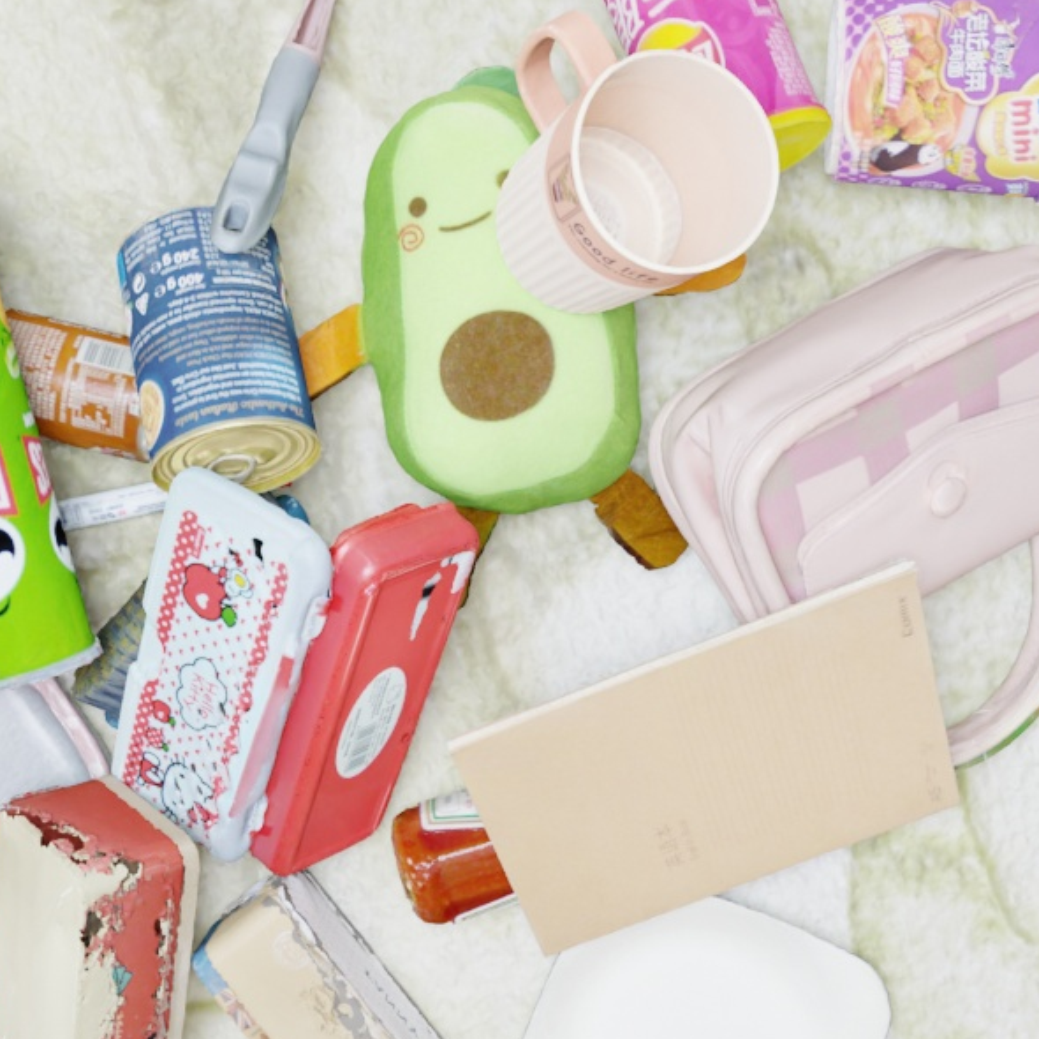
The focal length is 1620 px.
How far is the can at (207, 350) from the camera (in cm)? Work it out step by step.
Edges: (200, 207), (253, 490)
Physical span parallel to the image plane ≈ 12.8 cm
Apparent span = sqrt((253 - 200)^2 + (490 - 207)^2) = 288 px
Distance = focal length * physical span / apparent span = 1620 * 12.8 / 288 = 72.0 cm
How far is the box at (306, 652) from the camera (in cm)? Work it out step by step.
Edges: (365, 520), (288, 874)
Physical span parallel to the image plane ≈ 16.4 cm
Apparent span = sqrt((365 - 288)^2 + (874 - 520)^2) = 362 px
Distance = focal length * physical span / apparent span = 1620 * 16.4 / 362 = 73.4 cm
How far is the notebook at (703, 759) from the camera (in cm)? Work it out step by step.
Edges: (496, 853), (936, 682)
Physical span parallel to the image plane ≈ 21.3 cm
Apparent span = sqrt((936 - 496)^2 + (853 - 682)^2) = 472 px
Distance = focal length * physical span / apparent span = 1620 * 21.3 / 472 = 73.1 cm
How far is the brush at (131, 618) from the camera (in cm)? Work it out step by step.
Edges: (285, 490), (83, 704)
Physical span parallel to the image plane ≈ 14.2 cm
Apparent span = sqrt((285 - 83)^2 + (704 - 490)^2) = 294 px
Distance = focal length * physical span / apparent span = 1620 * 14.2 / 294 = 78.2 cm
